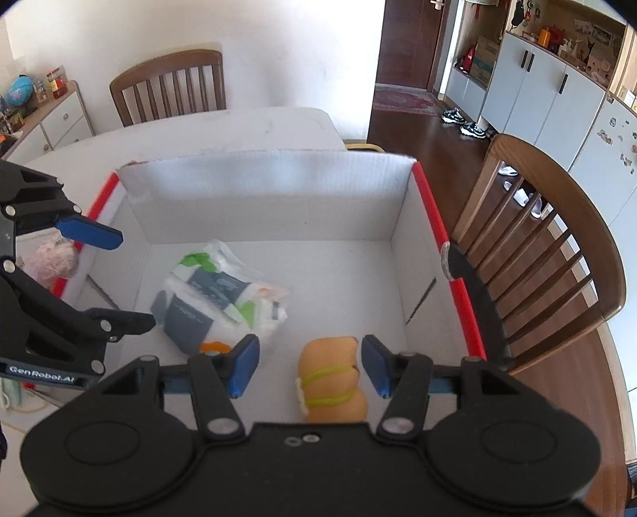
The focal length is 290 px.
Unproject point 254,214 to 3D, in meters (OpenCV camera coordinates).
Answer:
(-0.055, -0.055, 0.279)

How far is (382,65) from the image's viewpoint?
2248 mm

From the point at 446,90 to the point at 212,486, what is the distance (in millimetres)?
3160

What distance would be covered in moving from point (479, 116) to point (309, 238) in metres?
2.43

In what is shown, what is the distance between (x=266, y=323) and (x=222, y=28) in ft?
3.72

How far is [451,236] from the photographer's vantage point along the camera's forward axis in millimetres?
750

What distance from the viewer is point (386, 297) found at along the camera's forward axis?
0.27 metres

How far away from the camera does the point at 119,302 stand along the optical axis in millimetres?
235

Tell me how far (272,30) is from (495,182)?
1.65m

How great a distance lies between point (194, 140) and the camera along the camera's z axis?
43.7cm

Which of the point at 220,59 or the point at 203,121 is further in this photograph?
the point at 220,59

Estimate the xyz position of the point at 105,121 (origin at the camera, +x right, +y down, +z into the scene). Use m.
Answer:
(-0.936, -0.682, 0.976)

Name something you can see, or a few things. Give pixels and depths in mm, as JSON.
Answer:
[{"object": "box", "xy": [279, 199], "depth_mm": 265}, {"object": "orange soft toy", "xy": [331, 382], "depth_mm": 187}]

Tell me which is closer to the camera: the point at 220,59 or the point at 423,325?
the point at 423,325

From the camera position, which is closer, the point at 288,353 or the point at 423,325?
the point at 423,325

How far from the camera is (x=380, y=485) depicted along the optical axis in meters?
0.04

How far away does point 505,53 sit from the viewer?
1.33 metres

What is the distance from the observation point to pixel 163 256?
0.971 ft
